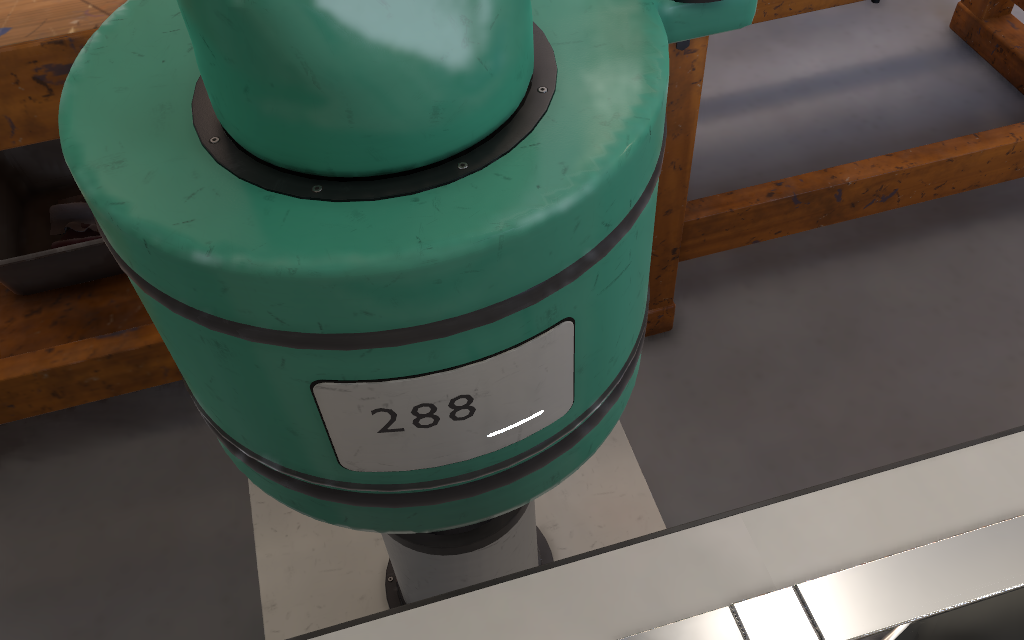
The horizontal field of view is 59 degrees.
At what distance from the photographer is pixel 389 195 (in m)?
0.426

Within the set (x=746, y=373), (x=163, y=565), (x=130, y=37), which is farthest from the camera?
(x=746, y=373)

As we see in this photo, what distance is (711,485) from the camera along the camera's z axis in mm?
1467

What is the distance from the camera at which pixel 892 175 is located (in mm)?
1540

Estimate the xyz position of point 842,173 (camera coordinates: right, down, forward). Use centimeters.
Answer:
(56.3, -24.9, 153.4)

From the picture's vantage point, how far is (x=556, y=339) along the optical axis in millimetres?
489

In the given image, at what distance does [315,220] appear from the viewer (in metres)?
0.420

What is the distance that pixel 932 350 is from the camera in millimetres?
1620

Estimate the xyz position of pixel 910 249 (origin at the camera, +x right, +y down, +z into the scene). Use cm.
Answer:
(78.7, -13.9, 178.0)

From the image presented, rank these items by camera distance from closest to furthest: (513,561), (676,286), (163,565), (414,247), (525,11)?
(414,247), (525,11), (513,561), (163,565), (676,286)

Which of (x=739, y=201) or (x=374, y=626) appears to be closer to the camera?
(x=374, y=626)

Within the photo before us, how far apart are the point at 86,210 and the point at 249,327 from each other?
1.342 meters

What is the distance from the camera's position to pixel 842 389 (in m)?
1.575

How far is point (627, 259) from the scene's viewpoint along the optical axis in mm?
510

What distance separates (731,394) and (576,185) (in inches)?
48.07

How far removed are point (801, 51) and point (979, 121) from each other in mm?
447

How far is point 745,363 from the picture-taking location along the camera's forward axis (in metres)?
1.621

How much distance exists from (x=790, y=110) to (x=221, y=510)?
149.8cm

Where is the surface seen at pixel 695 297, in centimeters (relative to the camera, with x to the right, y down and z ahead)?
(35.2, -4.3, 172.7)

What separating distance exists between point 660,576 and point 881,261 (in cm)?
150.3

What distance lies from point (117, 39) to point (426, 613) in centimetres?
37.2

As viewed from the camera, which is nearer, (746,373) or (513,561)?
(513,561)

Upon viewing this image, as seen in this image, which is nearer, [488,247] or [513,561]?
[488,247]
